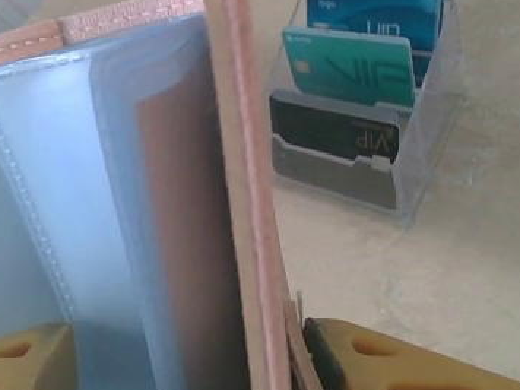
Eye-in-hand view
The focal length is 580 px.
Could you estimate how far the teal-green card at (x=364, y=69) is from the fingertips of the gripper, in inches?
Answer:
11.1
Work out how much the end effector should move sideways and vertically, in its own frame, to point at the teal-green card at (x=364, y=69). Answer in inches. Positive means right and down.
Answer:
[4.0, 1.8]
